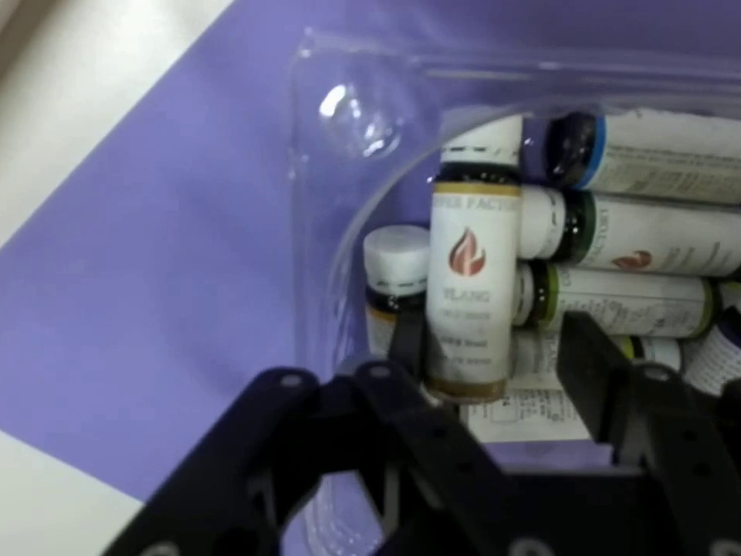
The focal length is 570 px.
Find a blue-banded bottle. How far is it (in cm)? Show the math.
Pixel: (691, 154)
Edge pixels: (683, 201), (692, 114)
Size in pixels = sqrt((692 - 683)^2 + (201 - 114)^2) = 87 px
True size: about 2.4 cm
Distance = focal length * true size / size in pixels = 570 * 2.4 / 87 = 15.7 cm
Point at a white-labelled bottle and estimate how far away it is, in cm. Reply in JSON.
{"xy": [468, 286], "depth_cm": 14.8}
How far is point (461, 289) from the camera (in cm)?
14.9
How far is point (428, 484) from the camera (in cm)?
8.6
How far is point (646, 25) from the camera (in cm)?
15.9
